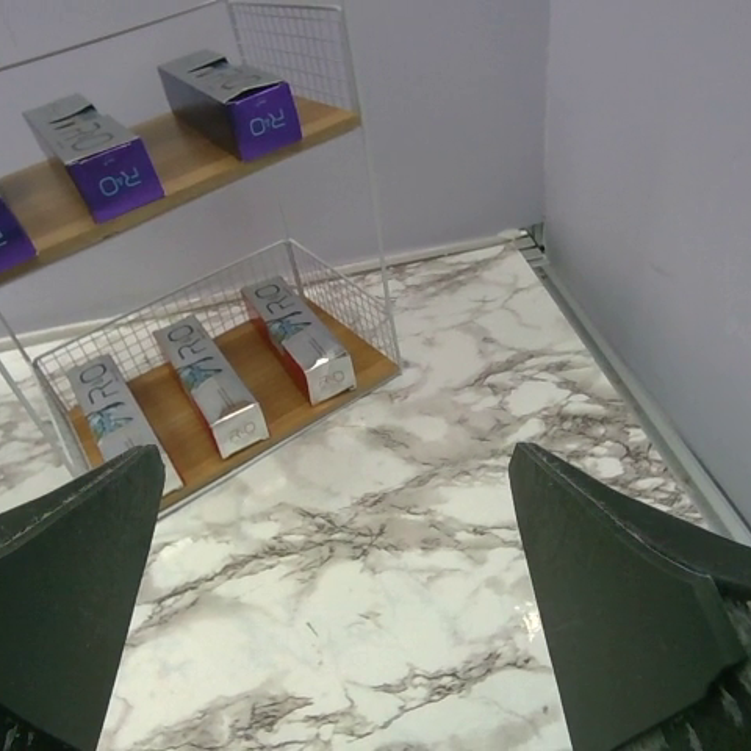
Operator: Which is more near to the fingers, the wooden board located at (194, 168) or the silver-grey cardboard box located at (216, 390)?
Robot: The answer is the wooden board.
